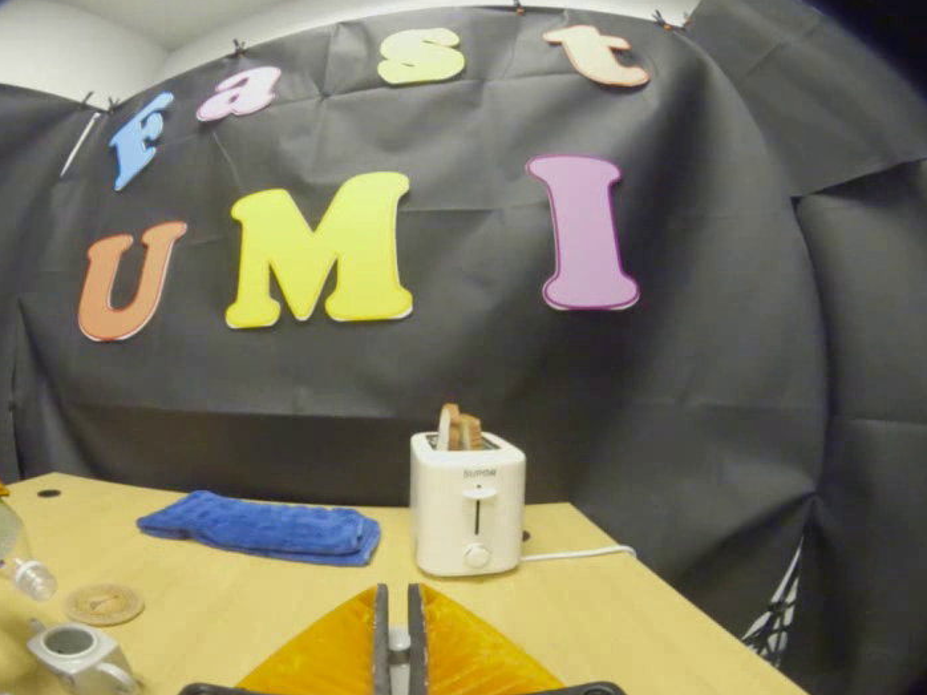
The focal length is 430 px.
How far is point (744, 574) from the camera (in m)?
0.45
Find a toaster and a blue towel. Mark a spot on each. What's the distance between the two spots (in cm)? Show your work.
Toaster: pixel (466, 483), depth ≈ 43.8 cm
Blue towel: pixel (319, 536), depth ≈ 54.3 cm
Difference across the image ≈ 21.1 cm
Depth difference = 54.3 − 43.8 = 10.5 cm
Distance = √(difference across the image² + depth difference²) = √(21.1² + 10.5²) = 23.6 cm
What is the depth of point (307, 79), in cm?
72.5
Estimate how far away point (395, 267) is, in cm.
67.3
